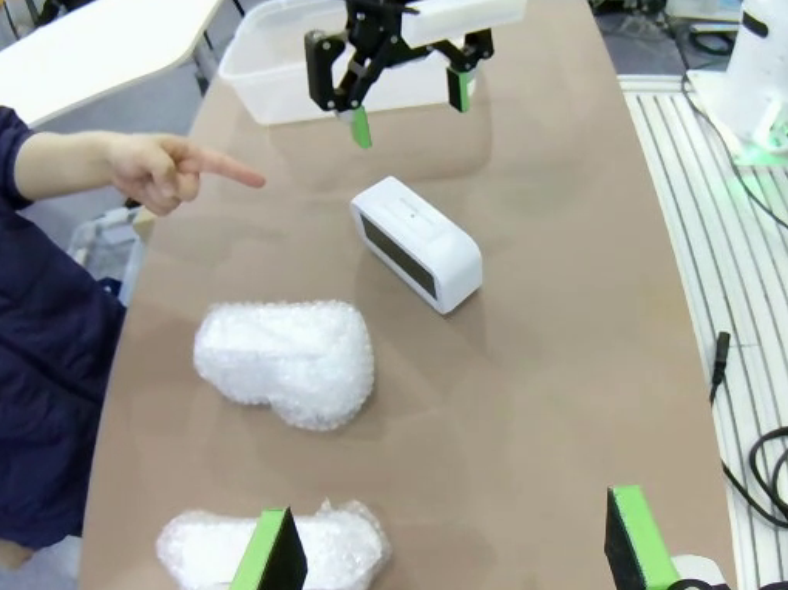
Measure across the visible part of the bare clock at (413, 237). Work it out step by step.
Actual size ~ 14.2 cm
Endpoints: (363, 190), (473, 292)
Apparent size = sqrt((473 - 363)**2 + (292 - 190)**2) = 150 px
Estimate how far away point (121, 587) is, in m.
0.429
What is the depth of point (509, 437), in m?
0.464
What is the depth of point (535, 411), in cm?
47.3
